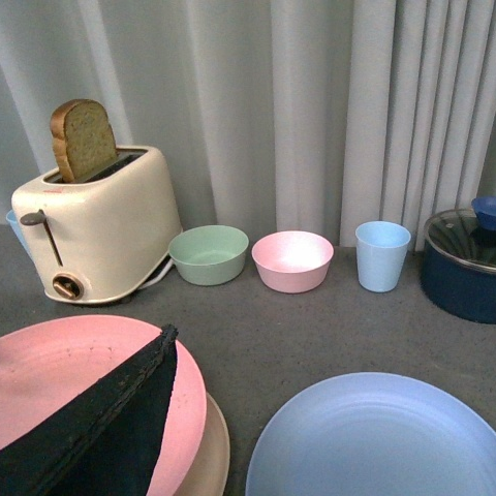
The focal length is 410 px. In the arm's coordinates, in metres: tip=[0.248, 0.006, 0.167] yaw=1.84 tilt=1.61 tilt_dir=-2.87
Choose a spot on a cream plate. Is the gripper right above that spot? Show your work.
Cream plate: at (212, 455)
Going straight down, the gripper lands: below the image
Error right in the image ≈ -0.099 m
Error up in the image ≈ 0.150 m
Image right, in the arm's axes = (cos(yaw), sin(yaw)) = (cos(1.84), sin(1.84)) = (-0.266, 0.964)
Image up, in the arm's axes = (-sin(yaw), cos(yaw)) = (-0.964, -0.266)
Move = error right × image right + error up × image up = -0.099 × (-0.266, 0.964) + 0.150 × (-0.964, -0.266) = (-0.118, -0.135) m
New position = tip + move = (0.248, 0.006) + (-0.118, -0.135) = (0.130, -0.129) m
Length of the move = √((-0.118)² + (-0.135)²) = 0.179 m
Lined up (within 0.02 m)? 0.179 ≥ 0.02, so no
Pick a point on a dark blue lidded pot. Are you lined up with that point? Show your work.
Dark blue lidded pot: at (485, 264)
Going straight down, the gripper lands: below the image
Error right in the image ≈ 0.196 m
Error up in the image ≈ 0.353 m
Image right, in the arm's axes = (cos(yaw), sin(yaw)) = (cos(1.84), sin(1.84)) = (-0.266, 0.964)
Image up, in the arm's axes = (-sin(yaw), cos(yaw)) = (-0.964, -0.266)
Move = error right × image right + error up × image up = 0.196 × (-0.266, 0.964) + 0.353 × (-0.964, -0.266) = (-0.392, 0.095) m
New position = tip + move = (0.248, 0.006) + (-0.392, 0.095) = (-0.144, 0.101) m
Length of the move = √((-0.392)² + 0.095²) = 0.403 m
Lined up (within 0.02 m)? 0.403 ≥ 0.02, so no
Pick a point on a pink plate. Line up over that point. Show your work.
Pink plate: at (71, 382)
Going straight down, the gripper lands: below the image
Error right in the image ≈ -0.251 m
Error up in the image ≈ 0.217 m
Image right, in the arm's axes = (cos(yaw), sin(yaw)) = (cos(1.84), sin(1.84)) = (-0.266, 0.964)
Image up, in the arm's axes = (-sin(yaw), cos(yaw)) = (-0.964, -0.266)
Move = error right × image right + error up × image up = -0.251 × (-0.266, 0.964) + 0.217 × (-0.964, -0.266) = (-0.142, -0.300) m
New position = tip + move = (0.248, 0.006) + (-0.142, -0.300) = (0.106, -0.294) m
Length of the move = √((-0.142)² + (-0.300)²) = 0.332 m
Lined up before moving (within 0.02 m)? 0.332 ≥ 0.02, so no
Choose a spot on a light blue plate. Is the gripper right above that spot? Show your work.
Light blue plate: at (386, 444)
Going straight down, the gripper lands: below the image
Error right in the image ≈ 0.054 m
Error up in the image ≈ 0.173 m
Image right, in the arm's axes = (cos(yaw), sin(yaw)) = (cos(1.84), sin(1.84)) = (-0.266, 0.964)
Image up, in the arm's axes = (-sin(yaw), cos(yaw)) = (-0.964, -0.266)
Move = error right × image right + error up × image up = 0.054 × (-0.266, 0.964) + 0.173 × (-0.964, -0.266) = (-0.181, 0.006) m
New position = tip + move = (0.248, 0.006) + (-0.181, 0.006) = (0.067, 0.012) m
Length of the move = √((-0.181)² + 0.006²) = 0.181 m
Lined up (within 0.02 m)? 0.181 ≥ 0.02, so no
